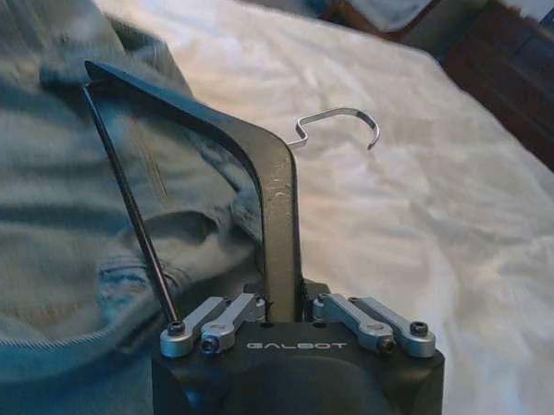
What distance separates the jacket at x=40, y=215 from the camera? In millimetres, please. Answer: Around 317 millimeters.
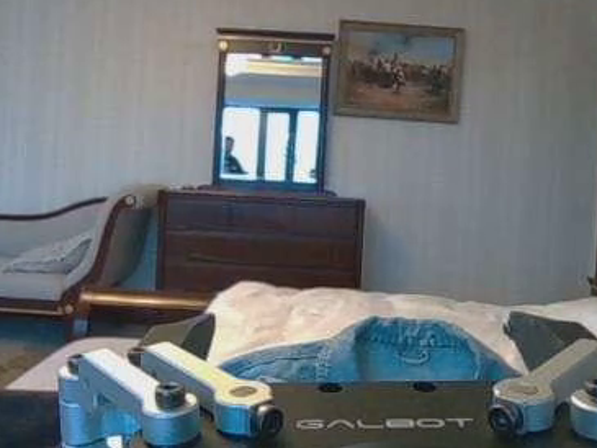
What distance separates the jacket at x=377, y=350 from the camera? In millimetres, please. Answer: Around 811 millimeters.
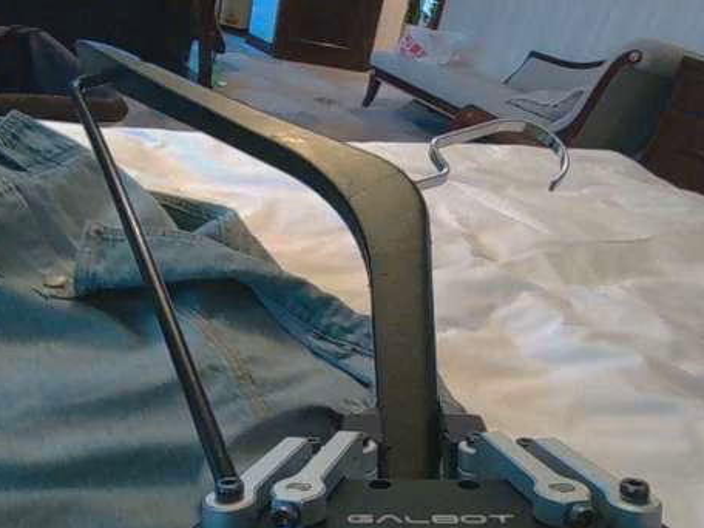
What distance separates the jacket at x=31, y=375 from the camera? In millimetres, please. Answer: Around 428 millimeters.
